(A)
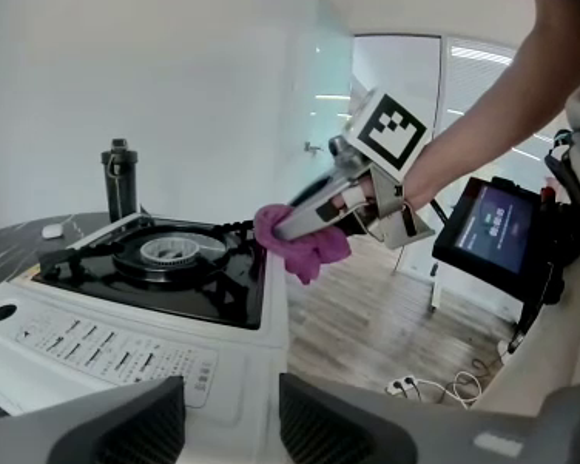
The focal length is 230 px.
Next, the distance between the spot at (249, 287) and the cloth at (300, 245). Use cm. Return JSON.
{"result_cm": 9.9}

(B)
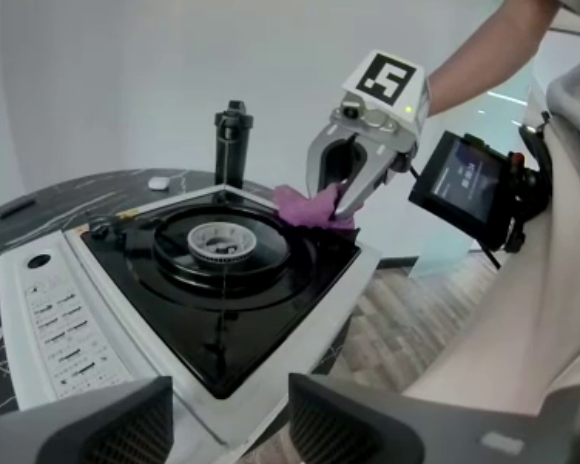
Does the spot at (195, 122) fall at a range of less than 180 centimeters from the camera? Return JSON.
{"result": true}

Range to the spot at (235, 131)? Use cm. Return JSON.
{"result_cm": 49.2}

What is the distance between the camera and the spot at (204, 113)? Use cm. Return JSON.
{"result_cm": 84.9}

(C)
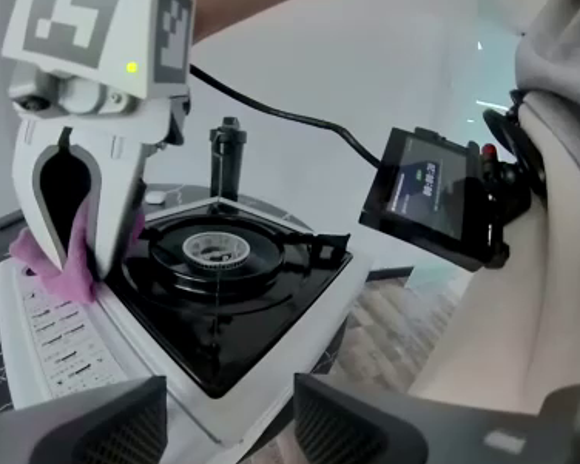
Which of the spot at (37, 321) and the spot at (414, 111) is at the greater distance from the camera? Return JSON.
{"result": "spot at (414, 111)"}

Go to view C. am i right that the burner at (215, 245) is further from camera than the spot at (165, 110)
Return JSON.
{"result": true}

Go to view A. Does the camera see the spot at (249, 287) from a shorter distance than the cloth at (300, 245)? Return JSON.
{"result": true}

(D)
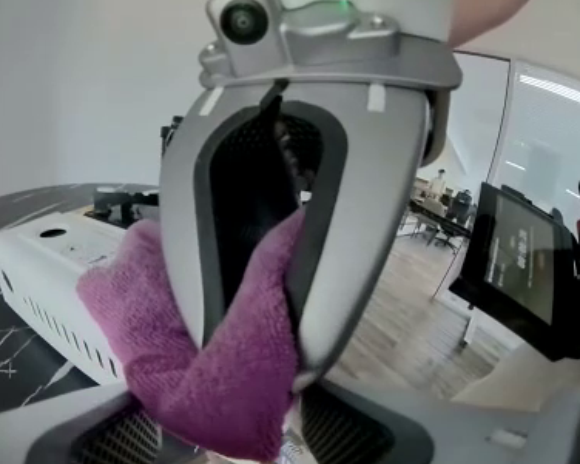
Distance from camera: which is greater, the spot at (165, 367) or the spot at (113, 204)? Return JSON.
{"result": "spot at (113, 204)"}

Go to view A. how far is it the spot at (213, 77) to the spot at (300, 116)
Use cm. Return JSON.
{"result_cm": 81.8}

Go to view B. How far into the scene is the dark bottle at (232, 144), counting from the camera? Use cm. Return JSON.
{"result_cm": 50.5}

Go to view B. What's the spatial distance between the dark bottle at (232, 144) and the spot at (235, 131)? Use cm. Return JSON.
{"result_cm": 2.8}

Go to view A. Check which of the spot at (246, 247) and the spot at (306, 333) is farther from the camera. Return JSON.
{"result": "spot at (306, 333)"}

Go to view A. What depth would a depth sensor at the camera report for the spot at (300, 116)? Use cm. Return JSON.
{"result_cm": 173.9}

